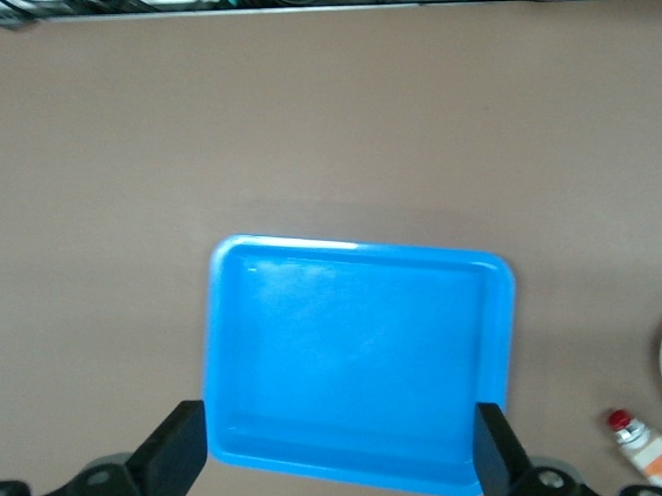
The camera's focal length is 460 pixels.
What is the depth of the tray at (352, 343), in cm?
51.1
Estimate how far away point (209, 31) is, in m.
0.545
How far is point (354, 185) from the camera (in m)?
0.523
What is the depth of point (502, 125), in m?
0.502
